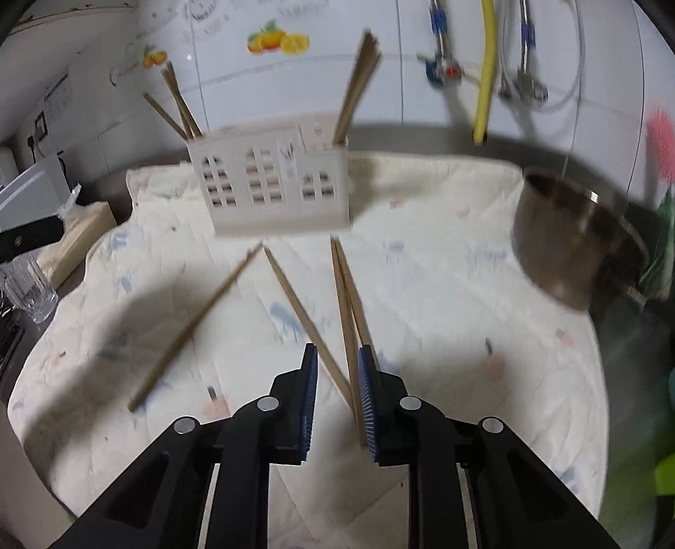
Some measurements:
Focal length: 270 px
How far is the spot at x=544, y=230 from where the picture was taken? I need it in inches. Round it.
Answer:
Roughly 8 inches.
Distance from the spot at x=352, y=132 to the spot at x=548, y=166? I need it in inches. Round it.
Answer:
Roughly 13 inches.
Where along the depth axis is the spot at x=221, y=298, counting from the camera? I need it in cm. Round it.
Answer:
Roughly 26 centimetres.
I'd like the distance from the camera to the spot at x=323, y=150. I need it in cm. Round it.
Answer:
Roughly 28 centimetres.
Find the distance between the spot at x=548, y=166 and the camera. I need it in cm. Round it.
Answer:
Roughly 34 centimetres.
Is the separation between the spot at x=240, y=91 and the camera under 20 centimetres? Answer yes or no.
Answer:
No.
